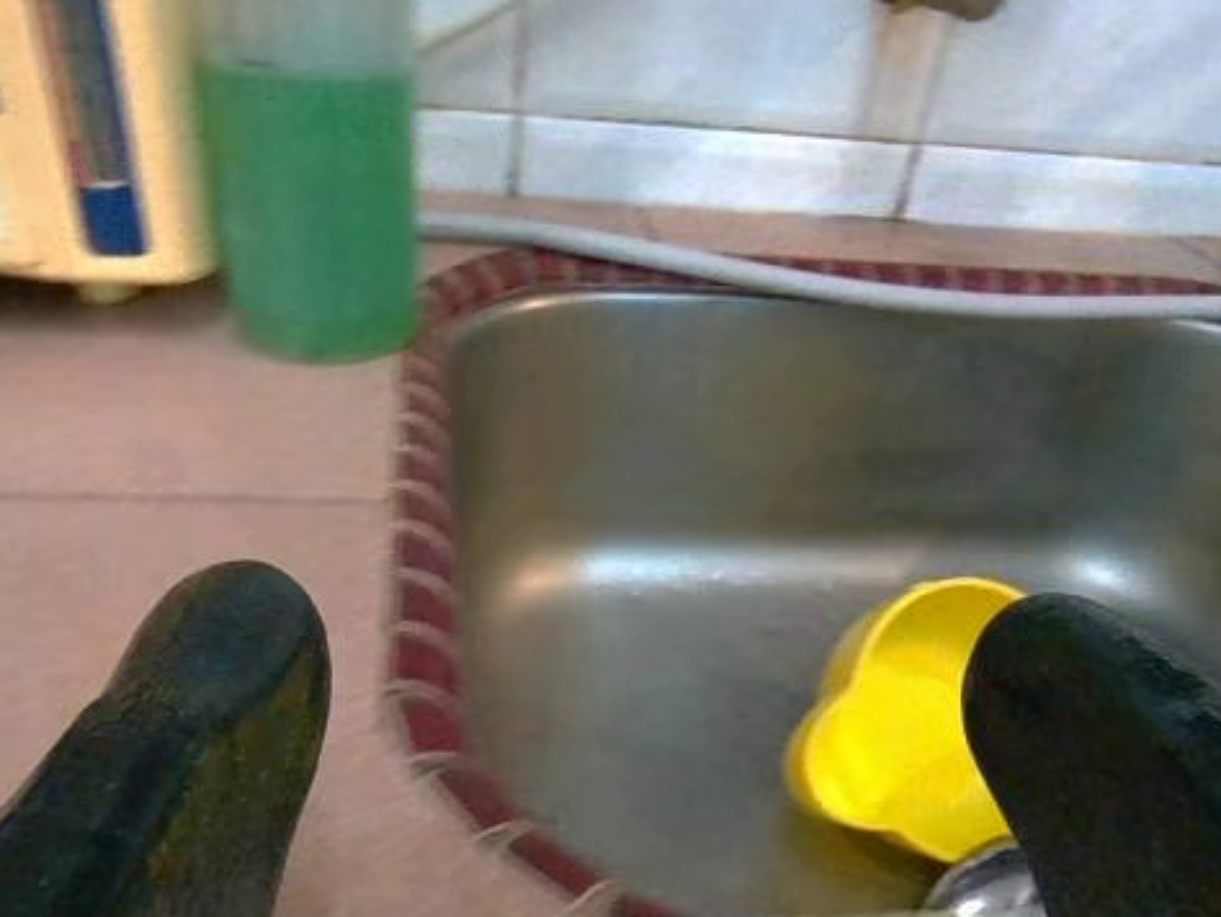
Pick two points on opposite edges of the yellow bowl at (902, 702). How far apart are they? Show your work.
Physical size ≈ 9.2 cm
Opposite edges: (895, 845), (908, 593)
Apparent size = √((908 - 895)² + (845 - 593)²) = 252 px
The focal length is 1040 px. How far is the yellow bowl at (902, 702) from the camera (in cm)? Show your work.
Depth = focal length · physical size / apparent size = 1040 · 9.2 / 252 = 38.0 cm
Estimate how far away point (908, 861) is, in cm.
38.2
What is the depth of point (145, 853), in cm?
6.4
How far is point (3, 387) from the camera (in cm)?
29.2
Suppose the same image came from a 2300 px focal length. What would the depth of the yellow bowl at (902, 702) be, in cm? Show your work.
Depth = focal length · physical size / apparent size = 2300 · 9.2 / 252 = 84.0 cm
